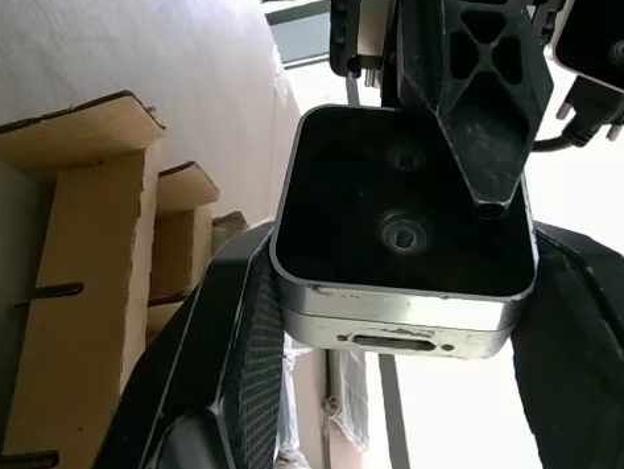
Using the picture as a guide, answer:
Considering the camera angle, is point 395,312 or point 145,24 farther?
point 145,24

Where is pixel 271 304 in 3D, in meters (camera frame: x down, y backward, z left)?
(0.011, -0.085, 0.006)

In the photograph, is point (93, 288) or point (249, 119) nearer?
point (93, 288)

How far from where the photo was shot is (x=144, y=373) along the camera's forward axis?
0.215 feet

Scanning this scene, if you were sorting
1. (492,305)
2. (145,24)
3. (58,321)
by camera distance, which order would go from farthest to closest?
(145,24) > (58,321) > (492,305)

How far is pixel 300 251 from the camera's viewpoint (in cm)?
8.7

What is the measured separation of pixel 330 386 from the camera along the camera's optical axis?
529 millimetres

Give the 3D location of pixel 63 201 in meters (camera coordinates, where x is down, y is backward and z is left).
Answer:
(-0.011, -0.173, 0.080)

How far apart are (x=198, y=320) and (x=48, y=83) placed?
164mm

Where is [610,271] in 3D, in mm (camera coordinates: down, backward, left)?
(5, -71, -42)

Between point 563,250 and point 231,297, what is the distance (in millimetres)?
51

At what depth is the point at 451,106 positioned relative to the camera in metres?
0.084

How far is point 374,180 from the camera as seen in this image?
0.092m

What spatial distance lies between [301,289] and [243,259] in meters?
0.010

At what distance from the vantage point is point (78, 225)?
0.553 feet

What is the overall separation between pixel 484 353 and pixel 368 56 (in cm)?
7.8

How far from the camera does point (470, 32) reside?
87 mm

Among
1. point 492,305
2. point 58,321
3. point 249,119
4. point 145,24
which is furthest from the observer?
point 249,119

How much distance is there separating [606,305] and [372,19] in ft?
0.278

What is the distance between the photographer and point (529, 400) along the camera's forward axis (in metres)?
0.081

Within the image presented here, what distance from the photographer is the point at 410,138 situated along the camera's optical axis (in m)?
0.095

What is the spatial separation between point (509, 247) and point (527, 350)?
17 millimetres

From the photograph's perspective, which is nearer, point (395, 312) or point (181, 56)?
point (395, 312)
